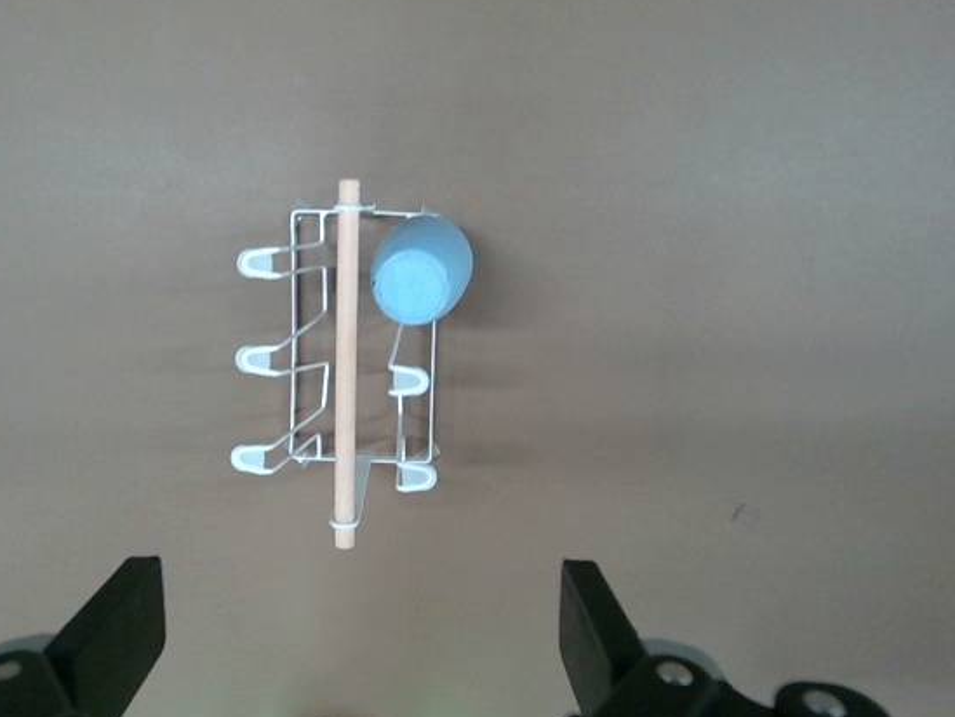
**Figure out the distance from the fingertips to the light blue cup. Use centimeters.**
30.8 centimeters away.

